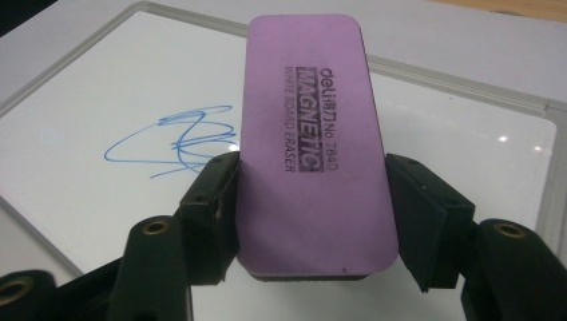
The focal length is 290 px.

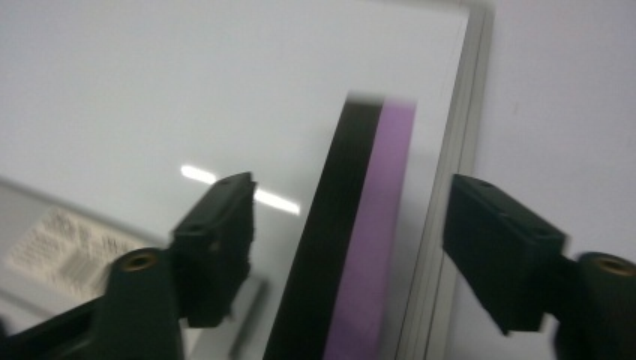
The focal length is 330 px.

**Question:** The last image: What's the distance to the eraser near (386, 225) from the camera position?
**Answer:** Somewhere near 0.105 m.

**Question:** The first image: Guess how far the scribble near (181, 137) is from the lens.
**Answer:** 0.230 m.

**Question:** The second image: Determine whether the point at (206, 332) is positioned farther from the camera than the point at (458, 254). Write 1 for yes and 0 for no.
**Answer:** 1

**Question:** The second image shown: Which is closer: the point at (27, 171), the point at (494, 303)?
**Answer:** The point at (494, 303) is nearer the lens.

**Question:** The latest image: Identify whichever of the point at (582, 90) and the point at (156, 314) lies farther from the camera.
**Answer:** That would be the point at (582, 90).

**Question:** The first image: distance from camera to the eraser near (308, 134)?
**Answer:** Around 0.099 m.

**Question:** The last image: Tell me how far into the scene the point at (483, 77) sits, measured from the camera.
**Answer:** Somewhere near 0.210 m.

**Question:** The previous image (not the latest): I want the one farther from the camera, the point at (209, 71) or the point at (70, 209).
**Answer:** I think the point at (209, 71).

